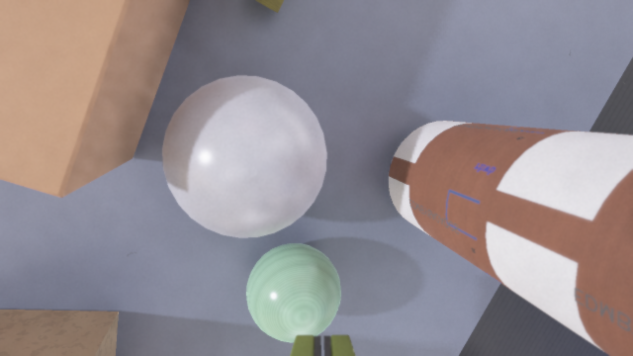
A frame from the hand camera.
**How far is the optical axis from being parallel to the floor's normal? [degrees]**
17

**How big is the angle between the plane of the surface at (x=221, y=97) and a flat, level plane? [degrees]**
52

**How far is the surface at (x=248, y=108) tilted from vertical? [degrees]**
53

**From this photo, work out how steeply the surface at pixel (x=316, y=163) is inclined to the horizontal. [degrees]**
50

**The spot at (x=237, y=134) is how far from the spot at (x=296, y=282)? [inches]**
2.5

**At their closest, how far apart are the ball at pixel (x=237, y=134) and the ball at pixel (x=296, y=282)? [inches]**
0.5

